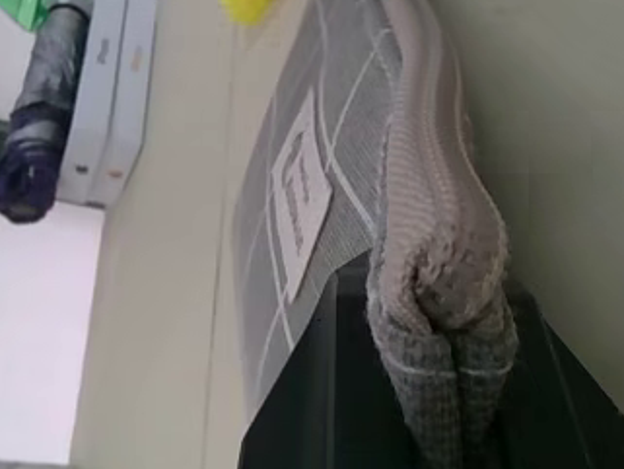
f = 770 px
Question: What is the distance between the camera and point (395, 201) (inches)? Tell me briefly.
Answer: Point (395, 201) sits 3.0in from the camera.

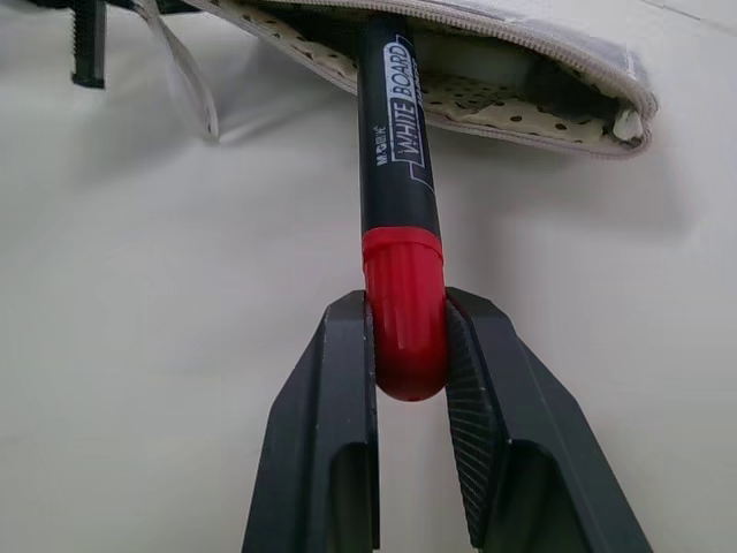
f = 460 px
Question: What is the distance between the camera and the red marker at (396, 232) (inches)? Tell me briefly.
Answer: The red marker at (396, 232) sits 3.8in from the camera.

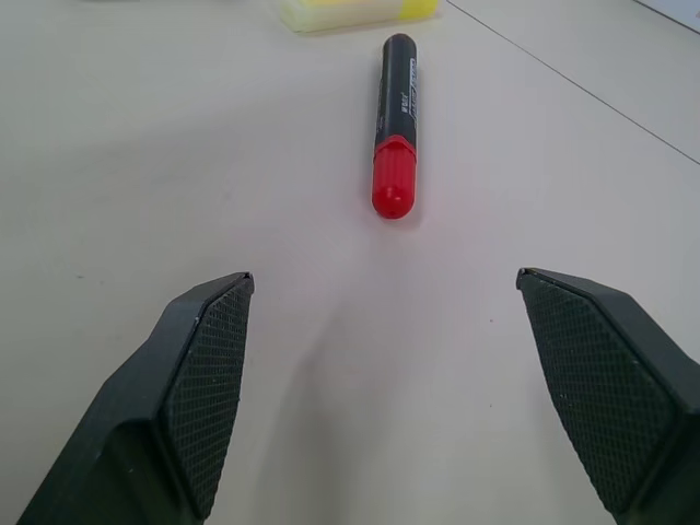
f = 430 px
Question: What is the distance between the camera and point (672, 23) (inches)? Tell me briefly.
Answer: Point (672, 23) sits 15.3in from the camera.

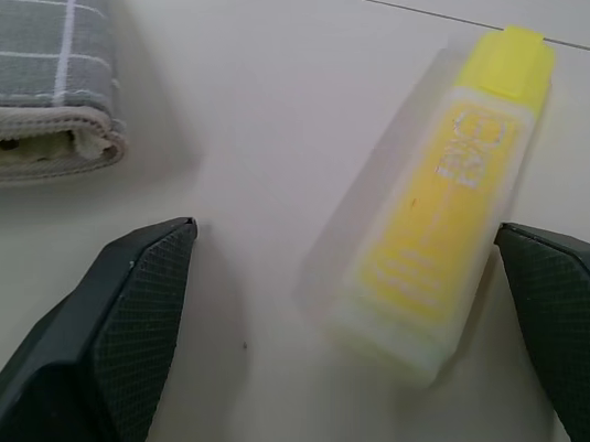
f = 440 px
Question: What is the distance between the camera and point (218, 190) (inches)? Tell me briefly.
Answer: Point (218, 190) sits 4.4in from the camera.

